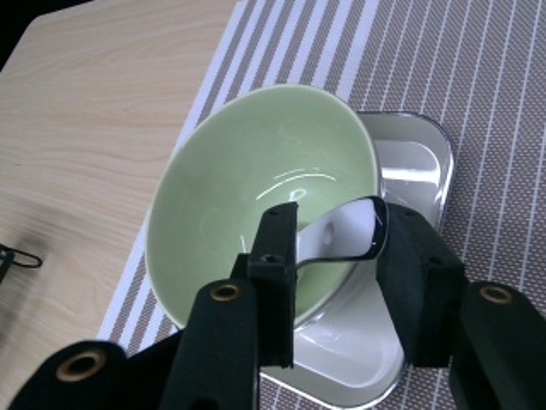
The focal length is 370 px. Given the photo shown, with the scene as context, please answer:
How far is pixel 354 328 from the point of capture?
0.187m

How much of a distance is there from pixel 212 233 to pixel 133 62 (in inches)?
11.64

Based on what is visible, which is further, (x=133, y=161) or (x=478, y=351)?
(x=133, y=161)

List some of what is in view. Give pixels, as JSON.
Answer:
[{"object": "white spoon", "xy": [342, 236]}]

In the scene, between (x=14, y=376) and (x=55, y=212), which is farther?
(x=55, y=212)

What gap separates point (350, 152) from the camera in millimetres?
176

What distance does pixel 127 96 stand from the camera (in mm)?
401

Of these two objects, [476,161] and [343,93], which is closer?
[476,161]

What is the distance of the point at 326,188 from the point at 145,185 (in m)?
0.183

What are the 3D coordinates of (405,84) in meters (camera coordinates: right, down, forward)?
(0.083, -0.076, 0.227)

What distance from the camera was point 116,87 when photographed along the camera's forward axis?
420mm

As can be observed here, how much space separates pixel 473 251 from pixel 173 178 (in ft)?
0.519

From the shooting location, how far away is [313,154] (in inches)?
8.03

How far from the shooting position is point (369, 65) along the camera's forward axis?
0.247 metres

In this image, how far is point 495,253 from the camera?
0.167m

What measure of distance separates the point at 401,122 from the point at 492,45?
0.245 ft

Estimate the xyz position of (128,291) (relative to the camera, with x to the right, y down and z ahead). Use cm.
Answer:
(-10.8, 6.5, 29.0)

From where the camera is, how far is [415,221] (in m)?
0.089
